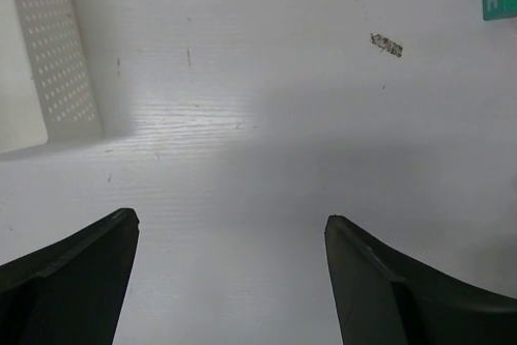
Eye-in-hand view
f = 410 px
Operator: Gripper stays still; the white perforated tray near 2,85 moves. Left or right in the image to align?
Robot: Right
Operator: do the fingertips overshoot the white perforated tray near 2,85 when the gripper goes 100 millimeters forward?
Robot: No
